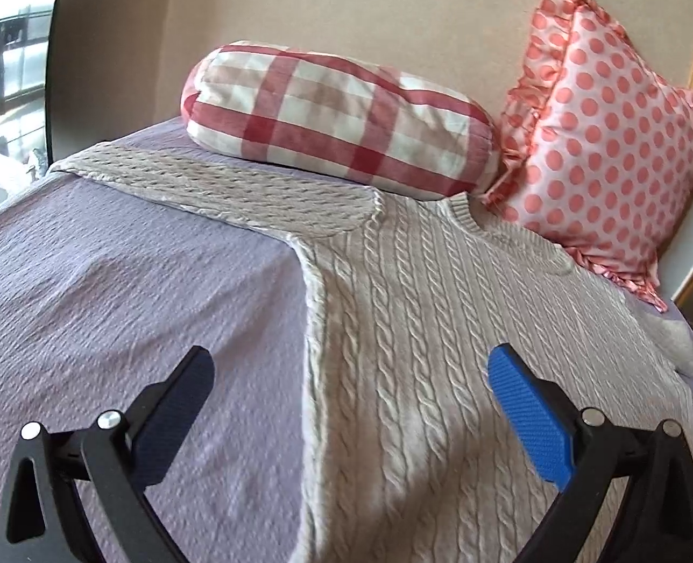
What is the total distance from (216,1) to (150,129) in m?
0.27

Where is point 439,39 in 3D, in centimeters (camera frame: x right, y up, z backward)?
(14.7, 37.9, -40.3)

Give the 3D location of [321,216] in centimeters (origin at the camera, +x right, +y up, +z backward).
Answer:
(-2.4, 6.2, -31.2)

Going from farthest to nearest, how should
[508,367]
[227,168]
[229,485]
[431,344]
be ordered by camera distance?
[227,168] → [431,344] → [229,485] → [508,367]

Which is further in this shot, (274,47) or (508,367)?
(274,47)

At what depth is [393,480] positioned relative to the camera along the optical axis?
0.433ft

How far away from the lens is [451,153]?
364mm

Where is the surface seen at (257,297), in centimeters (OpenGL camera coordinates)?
(-6.0, -1.2, -22.0)

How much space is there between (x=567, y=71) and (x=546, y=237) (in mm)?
257

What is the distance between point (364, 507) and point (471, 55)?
57.0 cm

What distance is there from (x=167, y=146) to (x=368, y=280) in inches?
12.60

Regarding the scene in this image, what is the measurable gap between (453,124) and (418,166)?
0.07m

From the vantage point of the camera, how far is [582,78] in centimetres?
31.2

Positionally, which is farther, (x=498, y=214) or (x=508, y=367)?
(x=498, y=214)

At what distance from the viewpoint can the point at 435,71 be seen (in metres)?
0.44

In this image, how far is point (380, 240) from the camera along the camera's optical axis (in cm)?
31.1

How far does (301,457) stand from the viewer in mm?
149

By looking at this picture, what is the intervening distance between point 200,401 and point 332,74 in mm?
382

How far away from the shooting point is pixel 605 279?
42.5cm

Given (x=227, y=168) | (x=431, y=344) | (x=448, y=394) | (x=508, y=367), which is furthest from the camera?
(x=227, y=168)

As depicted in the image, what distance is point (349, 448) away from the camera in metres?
0.15

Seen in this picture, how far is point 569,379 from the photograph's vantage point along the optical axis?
0.23 meters
